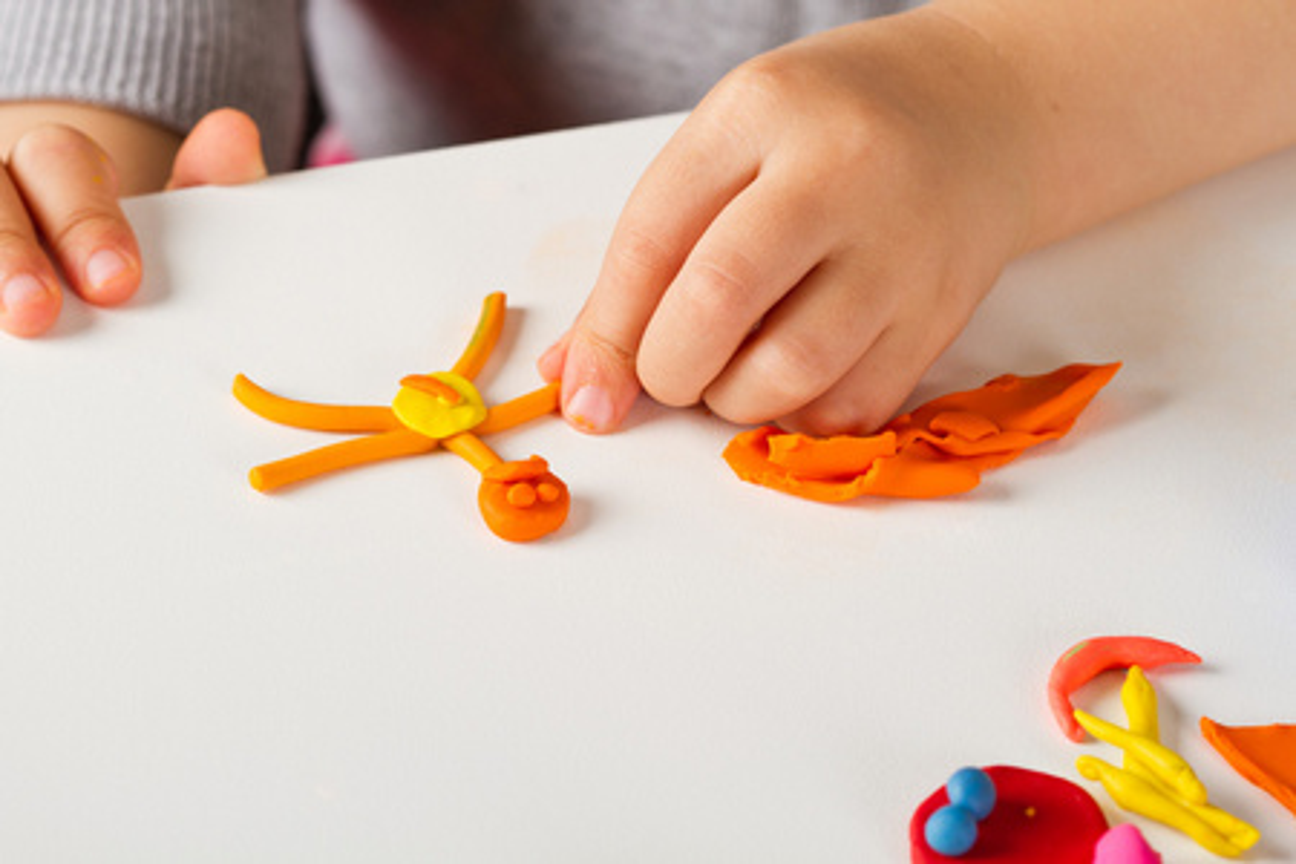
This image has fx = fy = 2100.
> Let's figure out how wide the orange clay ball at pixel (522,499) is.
1.5 cm
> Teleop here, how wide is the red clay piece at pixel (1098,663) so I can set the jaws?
2.1 cm
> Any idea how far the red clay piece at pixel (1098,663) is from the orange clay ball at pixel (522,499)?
9.6 cm
